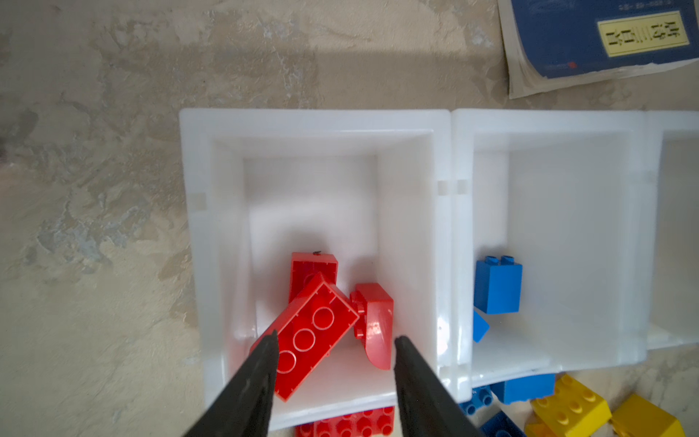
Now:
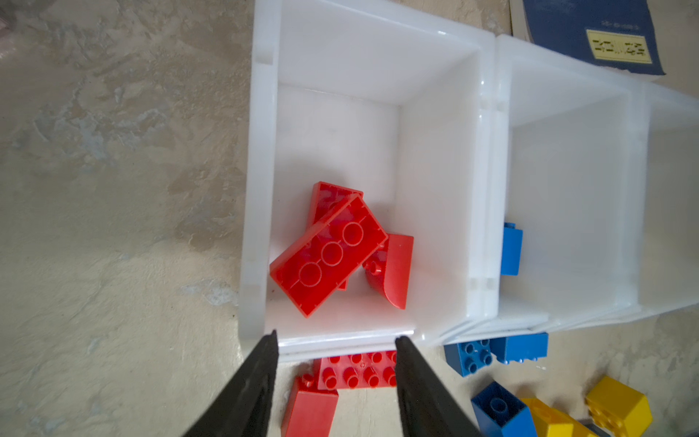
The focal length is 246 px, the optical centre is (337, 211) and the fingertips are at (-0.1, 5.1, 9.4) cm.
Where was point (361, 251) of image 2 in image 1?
[333, 333]
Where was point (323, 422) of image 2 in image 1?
out of view
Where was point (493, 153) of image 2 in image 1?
[455, 238]
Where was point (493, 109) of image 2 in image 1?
[453, 193]
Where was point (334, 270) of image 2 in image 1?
[307, 354]
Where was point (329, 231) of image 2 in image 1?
[299, 319]
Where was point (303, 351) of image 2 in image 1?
[293, 420]
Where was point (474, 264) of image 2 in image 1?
[442, 351]
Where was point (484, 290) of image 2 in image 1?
[455, 374]
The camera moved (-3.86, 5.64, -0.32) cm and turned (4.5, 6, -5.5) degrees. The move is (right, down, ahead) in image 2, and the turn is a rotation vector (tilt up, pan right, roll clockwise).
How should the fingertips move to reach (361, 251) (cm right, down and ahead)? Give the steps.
Same point in image 1: (333, 333)
Lens distortion: small
With the camera's turn undone = (333, 333) rotated by (-4.5, -6, 5.5) degrees = (293, 357)
Shift in y = 357 - 251 = 106 px
Pixels from centre = 357 - 211 = 146 px
Depth = (focal length × move down - pixels from centre × move ahead) / shift = (246 × 5.64 - 146 × (-0.32)) / 106 = (1387.44 - (-46.72)) / 106 = 1434.16 / 106 = 13.5 cm
Right of the camera ≈ 1.3 cm
Down from the camera ≈ 2.0 cm
Offset = (right, down, depth) - fingertips = (1.3, 2.0, 13.5) - (-0.1, 5.1, 9.4) = (1.4, -3.1, 4.1) cm
Between the fingers? no
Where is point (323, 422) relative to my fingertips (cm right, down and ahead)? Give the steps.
Same point in image 1: out of view, so can't triangulate
Depth by eye ≈ 17.4 cm
Right of the camera ≈ -1.0 cm
Down from the camera ≈ 14.0 cm
Offset = (right, down, depth) - fingertips = (-1.0, 14.0, 17.4) - (-0.1, 5.1, 9.4) = (-0.9, 8.9, 8.0) cm
Between the fingers? no
